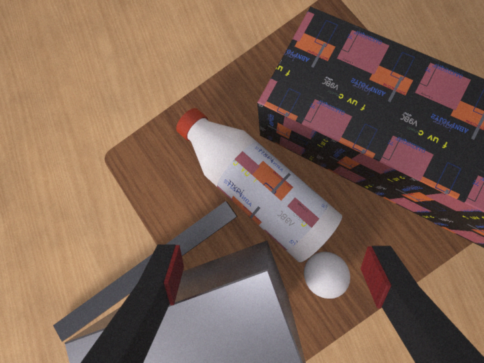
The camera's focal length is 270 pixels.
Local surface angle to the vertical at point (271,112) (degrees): 1
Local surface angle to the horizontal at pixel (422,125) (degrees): 0
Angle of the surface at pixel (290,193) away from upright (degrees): 70
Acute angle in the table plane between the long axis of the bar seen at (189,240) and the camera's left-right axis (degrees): 35
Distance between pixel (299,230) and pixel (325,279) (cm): 4.9
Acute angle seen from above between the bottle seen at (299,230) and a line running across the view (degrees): 42
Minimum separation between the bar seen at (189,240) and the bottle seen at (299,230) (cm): 0.9
